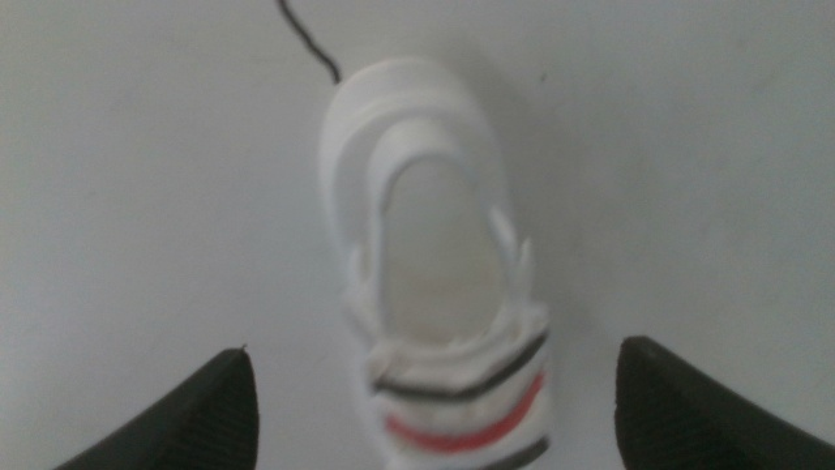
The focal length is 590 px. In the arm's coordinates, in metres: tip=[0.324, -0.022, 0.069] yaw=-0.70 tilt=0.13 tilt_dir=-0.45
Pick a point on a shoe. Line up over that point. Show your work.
Shoe: pixel (437, 261)
Where the gripper would land: (418, 303)
Gap right in the picture ≈ 0.005 m
Gap up in the picture ≈ 0.011 m
Picture right, in the arm's axes = (cos(yaw), sin(yaw)) = (cos(-0.70), sin(-0.70)) = (0.765, -0.644)
Picture up, in the arm's axes = (-sin(yaw), cos(yaw)) = (0.644, 0.765)
Move = gap right × picture right + gap up × picture up = 0.005 × (0.765, -0.644) + 0.011 × (0.644, 0.765) = (0.011, 0.005) m
Target = tip + move = (0.324, -0.022) + (0.011, 0.005) = (0.335, -0.017) m
Length of the move = √(0.011² + 0.005²) = 0.012 m
Already lined up (within 0.02 m)? 0.012 < 0.02, so yes
